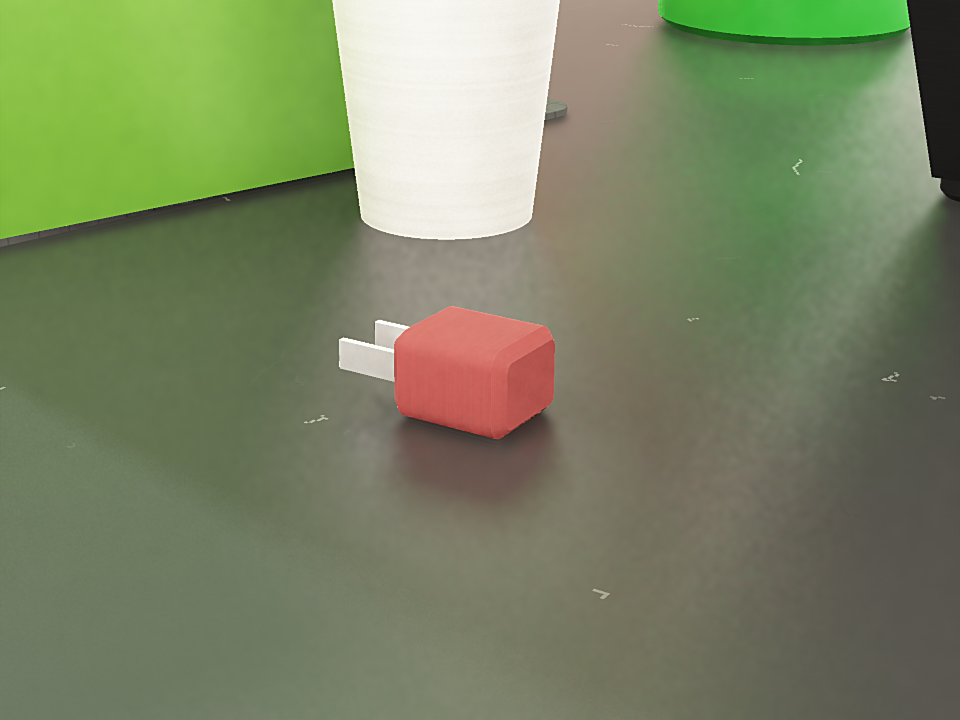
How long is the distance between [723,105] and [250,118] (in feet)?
0.646

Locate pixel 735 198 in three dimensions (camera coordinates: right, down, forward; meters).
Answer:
(0.075, -0.047, 0.494)

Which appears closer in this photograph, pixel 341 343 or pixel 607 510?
pixel 607 510

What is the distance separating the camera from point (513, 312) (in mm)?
401

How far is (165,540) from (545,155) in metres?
0.276

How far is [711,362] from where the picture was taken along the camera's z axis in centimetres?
37.1

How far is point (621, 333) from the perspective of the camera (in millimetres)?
388

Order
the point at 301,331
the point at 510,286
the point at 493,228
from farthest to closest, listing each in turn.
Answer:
the point at 493,228 > the point at 510,286 > the point at 301,331

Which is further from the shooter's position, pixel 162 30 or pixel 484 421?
pixel 162 30

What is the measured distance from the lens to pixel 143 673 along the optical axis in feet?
0.825

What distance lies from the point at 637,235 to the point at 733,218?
0.108ft

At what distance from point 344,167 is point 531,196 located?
2.88 inches

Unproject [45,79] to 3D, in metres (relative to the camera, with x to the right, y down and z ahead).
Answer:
(-0.113, -0.073, 0.441)

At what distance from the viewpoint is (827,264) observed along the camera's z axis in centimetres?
43.6

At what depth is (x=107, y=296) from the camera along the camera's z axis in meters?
0.410

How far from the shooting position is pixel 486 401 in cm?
32.6

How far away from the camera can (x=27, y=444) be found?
328 mm
